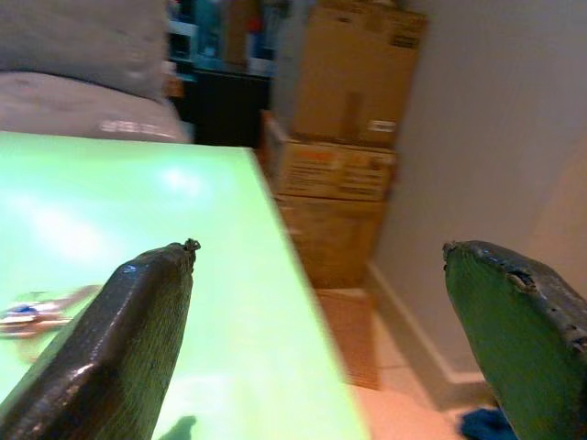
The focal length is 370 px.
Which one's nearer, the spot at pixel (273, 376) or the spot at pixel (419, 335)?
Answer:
the spot at pixel (273, 376)
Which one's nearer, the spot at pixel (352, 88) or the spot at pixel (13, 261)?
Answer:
the spot at pixel (13, 261)
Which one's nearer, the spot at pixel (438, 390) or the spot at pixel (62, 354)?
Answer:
the spot at pixel (62, 354)
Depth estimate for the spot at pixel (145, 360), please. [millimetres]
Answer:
66 mm
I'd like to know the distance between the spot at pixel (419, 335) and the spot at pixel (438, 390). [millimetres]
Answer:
121 mm
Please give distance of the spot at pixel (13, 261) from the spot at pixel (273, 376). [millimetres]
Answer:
161 mm
